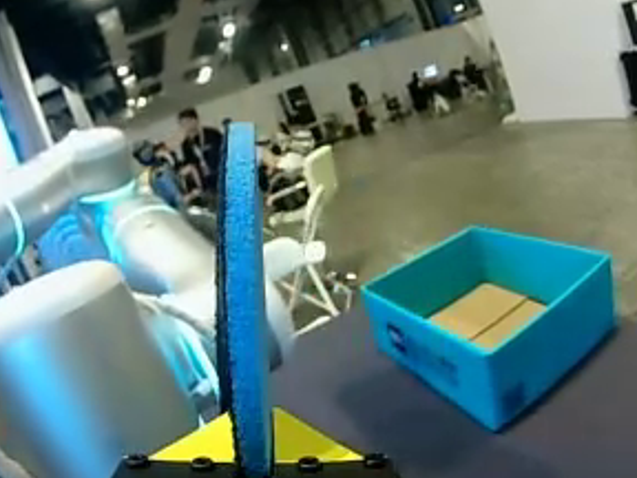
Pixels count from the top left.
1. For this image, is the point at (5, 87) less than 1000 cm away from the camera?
Yes
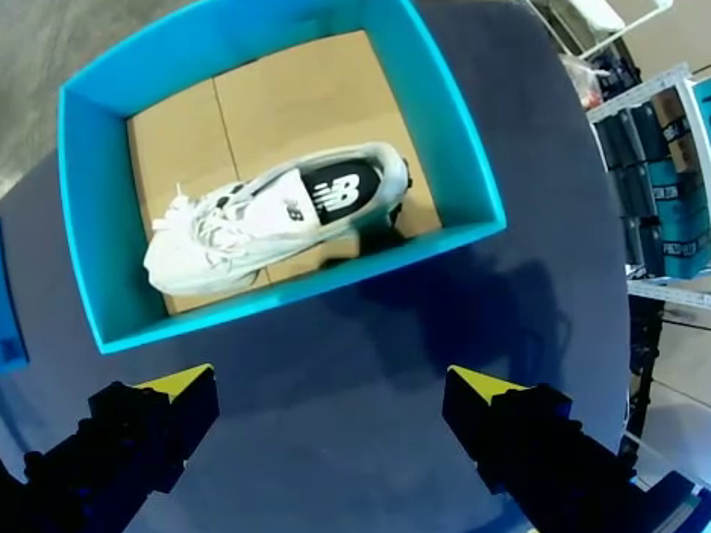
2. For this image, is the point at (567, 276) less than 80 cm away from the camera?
Yes
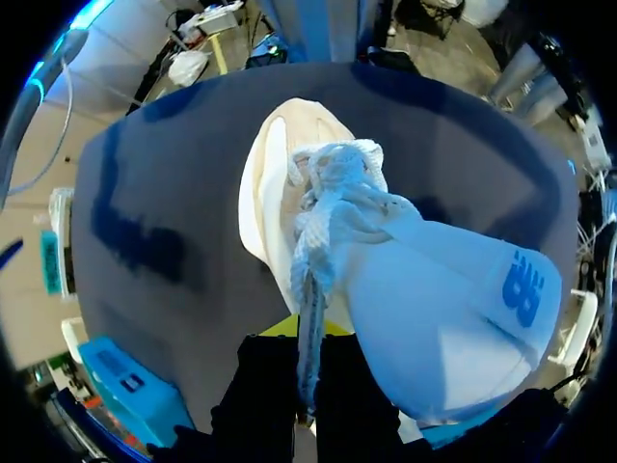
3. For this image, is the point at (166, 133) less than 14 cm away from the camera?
No
